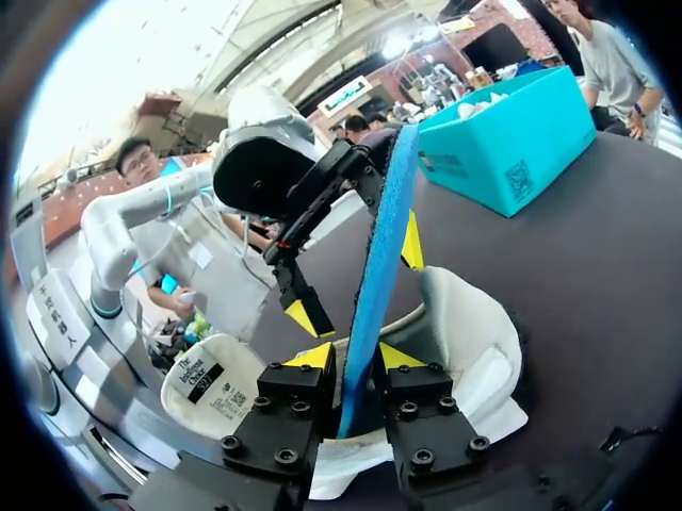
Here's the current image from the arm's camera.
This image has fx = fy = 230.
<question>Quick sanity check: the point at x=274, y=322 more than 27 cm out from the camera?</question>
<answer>yes</answer>
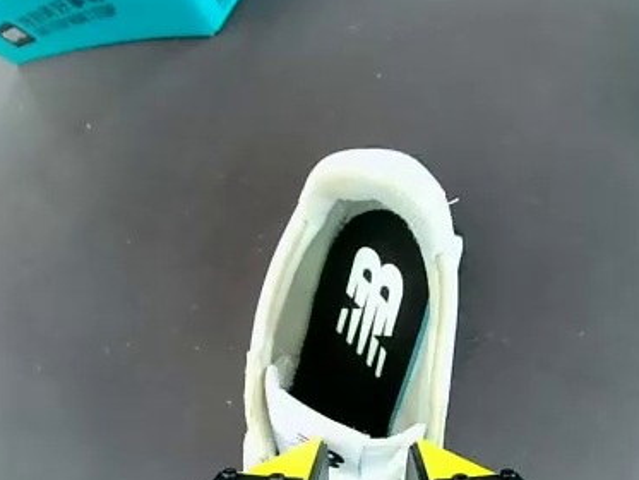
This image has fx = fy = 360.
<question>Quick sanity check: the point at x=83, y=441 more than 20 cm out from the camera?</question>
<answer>yes</answer>
